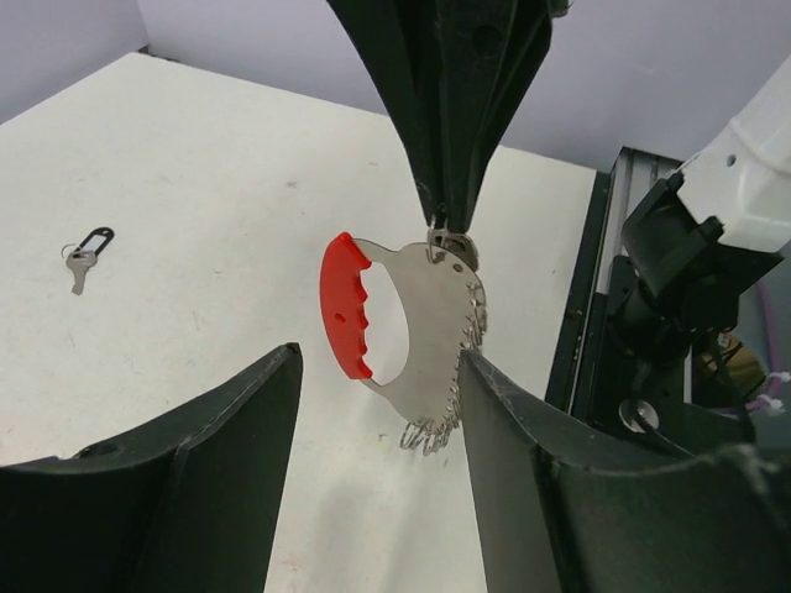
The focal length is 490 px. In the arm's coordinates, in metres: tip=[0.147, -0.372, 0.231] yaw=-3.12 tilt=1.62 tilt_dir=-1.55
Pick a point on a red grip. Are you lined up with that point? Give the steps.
Red grip: pixel (345, 307)
Going straight down, the gripper lands at: (366, 553)
Error right in the picture ≈ -0.016 m
Error up in the picture ≈ 0.075 m
Picture right, in the arm's axes = (cos(yaw), sin(yaw)) = (cos(-3.12), sin(-3.12)) = (-1.000, -0.022)
Picture up, in the arm's axes = (-sin(yaw), cos(yaw)) = (0.022, -1.000)
Move = error right × picture right + error up × picture up = -0.016 × (-1.000, -0.022) + 0.075 × (0.022, -1.000) = (0.018, -0.075) m
Target = tip + move = (0.147, -0.372) + (0.018, -0.075) = (0.165, -0.447) m
Distance to move = √(0.018² + (-0.075)²) = 0.077 m
Lined up (within 0.02 m)? 0.077 ≥ 0.02, so no
